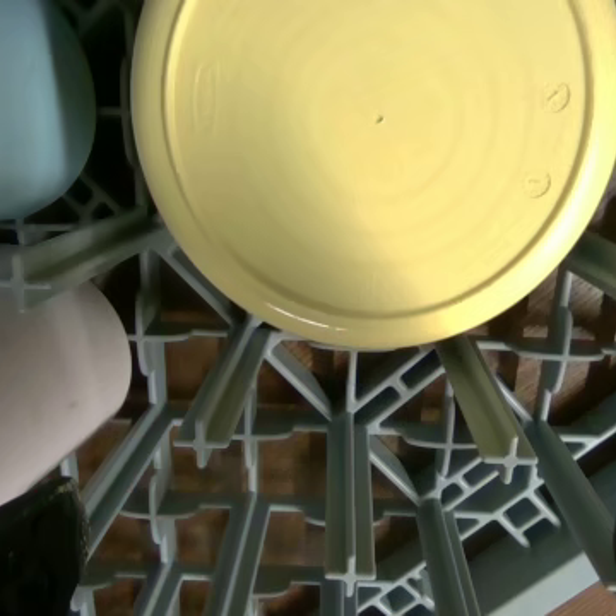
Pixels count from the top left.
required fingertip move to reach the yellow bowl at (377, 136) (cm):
right 0.6, up 5.6 and forward 4.1
